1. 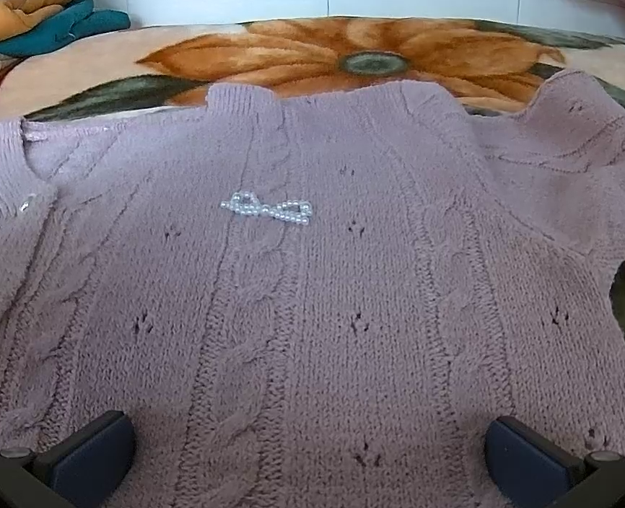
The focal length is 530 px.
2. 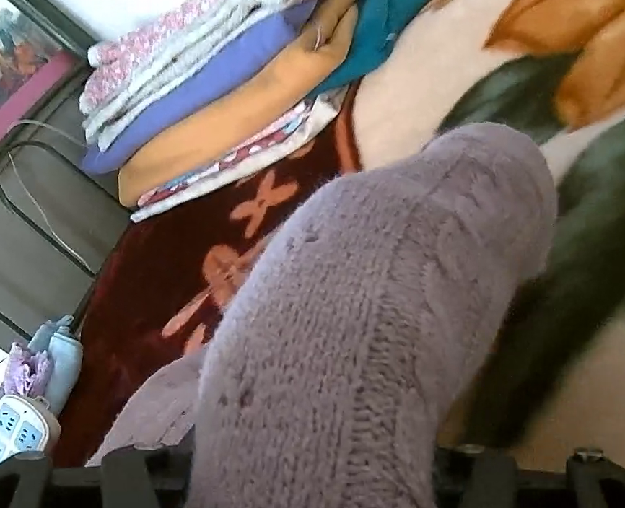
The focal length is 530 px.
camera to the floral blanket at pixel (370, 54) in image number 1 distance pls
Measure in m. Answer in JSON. {"answer_m": 0.580}
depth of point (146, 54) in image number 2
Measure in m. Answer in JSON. {"answer_m": 0.708}
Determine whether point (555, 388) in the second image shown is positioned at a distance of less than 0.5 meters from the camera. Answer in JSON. {"answer": true}
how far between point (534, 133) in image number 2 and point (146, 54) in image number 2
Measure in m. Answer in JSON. {"answer_m": 0.549}
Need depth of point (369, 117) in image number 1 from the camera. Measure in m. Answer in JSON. {"answer_m": 0.297}
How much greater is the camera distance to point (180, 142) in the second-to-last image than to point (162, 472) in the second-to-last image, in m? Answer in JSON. {"answer_m": 0.171}
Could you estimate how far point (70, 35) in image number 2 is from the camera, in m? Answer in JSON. {"answer_m": 0.906}
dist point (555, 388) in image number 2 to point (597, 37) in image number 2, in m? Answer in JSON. {"answer_m": 0.343}
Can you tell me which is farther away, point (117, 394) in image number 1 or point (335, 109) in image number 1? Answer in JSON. {"answer": "point (335, 109) in image number 1"}
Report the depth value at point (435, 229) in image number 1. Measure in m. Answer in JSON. {"answer_m": 0.208}
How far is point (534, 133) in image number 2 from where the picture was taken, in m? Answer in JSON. {"answer_m": 0.390}
